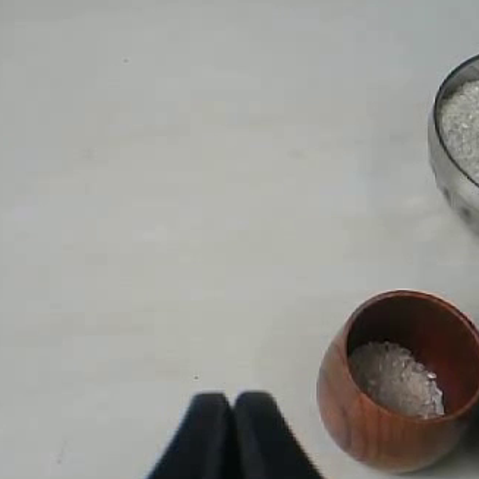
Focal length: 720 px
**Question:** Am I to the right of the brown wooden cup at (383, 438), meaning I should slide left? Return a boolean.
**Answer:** false

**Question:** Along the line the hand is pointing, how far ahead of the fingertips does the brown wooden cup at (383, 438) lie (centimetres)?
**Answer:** approximately 17.6 cm

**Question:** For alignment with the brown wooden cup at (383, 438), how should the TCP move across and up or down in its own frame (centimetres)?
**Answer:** right 7.1 cm, down 12.0 cm

